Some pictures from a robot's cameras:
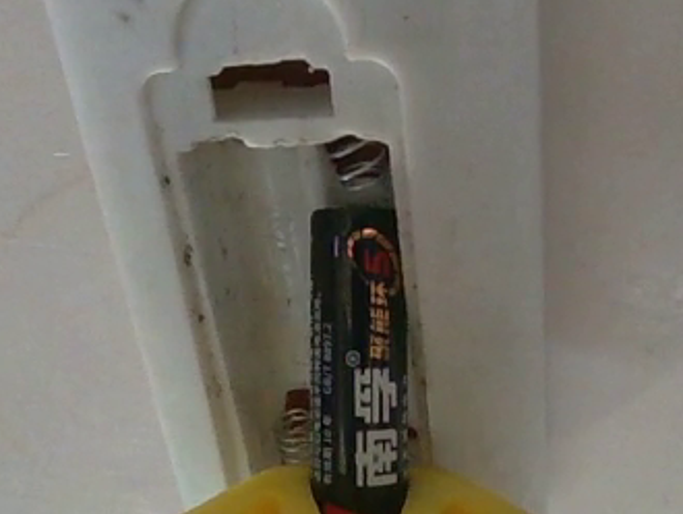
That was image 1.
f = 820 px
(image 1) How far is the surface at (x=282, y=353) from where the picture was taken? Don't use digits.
ten centimetres
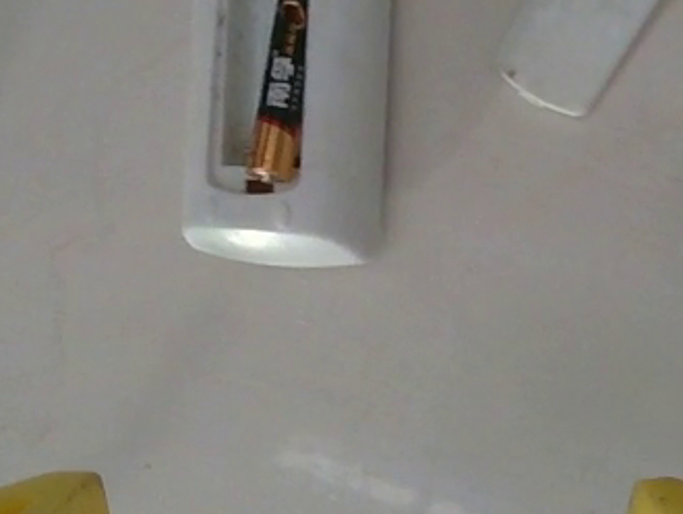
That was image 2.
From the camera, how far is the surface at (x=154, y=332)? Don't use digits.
twenty-three centimetres
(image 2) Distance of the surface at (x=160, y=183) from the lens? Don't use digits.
twenty-two centimetres
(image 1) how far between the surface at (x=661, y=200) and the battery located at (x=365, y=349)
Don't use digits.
four centimetres
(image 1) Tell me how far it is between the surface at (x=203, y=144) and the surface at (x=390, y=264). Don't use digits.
two centimetres
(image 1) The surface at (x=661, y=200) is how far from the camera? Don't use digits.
nine centimetres
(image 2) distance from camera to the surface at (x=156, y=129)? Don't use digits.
twenty-two centimetres
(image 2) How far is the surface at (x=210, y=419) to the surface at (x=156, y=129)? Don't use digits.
eight centimetres
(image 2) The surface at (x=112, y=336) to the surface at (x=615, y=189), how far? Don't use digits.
fourteen centimetres
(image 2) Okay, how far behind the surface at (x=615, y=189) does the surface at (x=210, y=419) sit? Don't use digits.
five centimetres
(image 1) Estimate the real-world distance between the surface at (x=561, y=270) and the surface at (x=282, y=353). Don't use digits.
four centimetres
